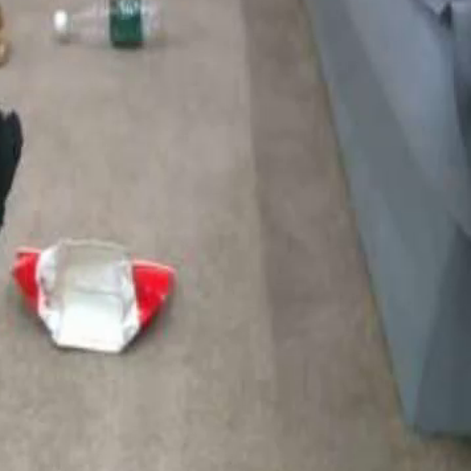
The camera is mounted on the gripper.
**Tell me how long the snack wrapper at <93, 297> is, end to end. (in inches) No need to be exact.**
Estimated 5 inches.

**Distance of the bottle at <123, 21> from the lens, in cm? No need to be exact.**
Looks like 107 centimetres.

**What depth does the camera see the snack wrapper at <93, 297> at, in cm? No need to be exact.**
It's 61 centimetres away.

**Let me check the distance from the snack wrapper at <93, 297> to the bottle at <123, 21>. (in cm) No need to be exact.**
Straight line: 53 centimetres.

